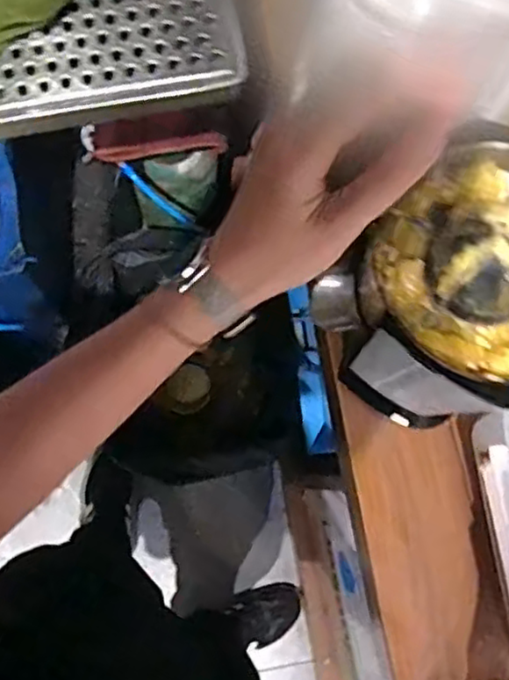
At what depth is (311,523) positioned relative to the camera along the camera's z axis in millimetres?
1247

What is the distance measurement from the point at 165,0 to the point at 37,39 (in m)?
0.085

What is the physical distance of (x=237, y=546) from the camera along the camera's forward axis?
52.01 inches

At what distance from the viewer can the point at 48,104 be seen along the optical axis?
1.362 feet

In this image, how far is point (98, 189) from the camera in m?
1.006

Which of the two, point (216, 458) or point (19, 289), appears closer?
point (19, 289)

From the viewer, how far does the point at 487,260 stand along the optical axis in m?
0.402

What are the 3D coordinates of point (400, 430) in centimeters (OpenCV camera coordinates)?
(12.9, 8.1, 60.9)

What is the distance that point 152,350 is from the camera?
0.342 m

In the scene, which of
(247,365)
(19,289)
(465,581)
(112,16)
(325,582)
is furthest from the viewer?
(325,582)

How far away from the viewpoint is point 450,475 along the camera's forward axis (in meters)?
0.604

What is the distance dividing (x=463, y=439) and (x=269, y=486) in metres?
0.775

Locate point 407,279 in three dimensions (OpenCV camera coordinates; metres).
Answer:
(0.098, -0.039, 0.443)

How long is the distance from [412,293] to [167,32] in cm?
22.9

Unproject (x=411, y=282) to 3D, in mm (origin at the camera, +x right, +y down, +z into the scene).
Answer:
(101, -37, 444)

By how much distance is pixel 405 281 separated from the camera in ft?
1.455

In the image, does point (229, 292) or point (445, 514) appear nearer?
point (229, 292)

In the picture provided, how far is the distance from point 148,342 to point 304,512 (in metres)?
0.986

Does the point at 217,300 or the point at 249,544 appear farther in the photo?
the point at 249,544

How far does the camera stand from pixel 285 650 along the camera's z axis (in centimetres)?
128.1

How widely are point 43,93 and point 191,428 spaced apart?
76.8 cm

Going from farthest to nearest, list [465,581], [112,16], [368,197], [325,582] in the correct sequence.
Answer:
[325,582] → [465,581] → [112,16] → [368,197]

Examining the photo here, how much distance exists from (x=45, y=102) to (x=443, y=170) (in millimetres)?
258
